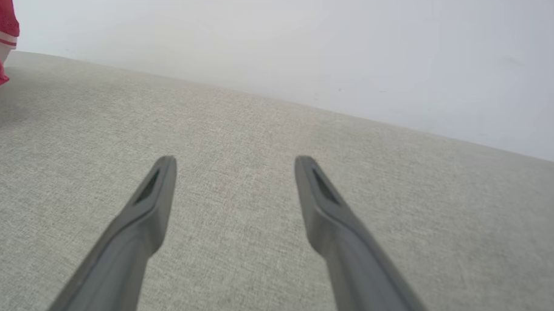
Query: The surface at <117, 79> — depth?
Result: The z-distance from the camera to the surface at <117, 79> is 390 millimeters.
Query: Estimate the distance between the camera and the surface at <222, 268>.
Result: Looking through the camera, the surface at <222, 268> is about 177 millimeters away.
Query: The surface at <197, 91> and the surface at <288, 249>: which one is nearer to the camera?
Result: Of the surface at <197, 91> and the surface at <288, 249>, the camera is closer to the surface at <288, 249>.
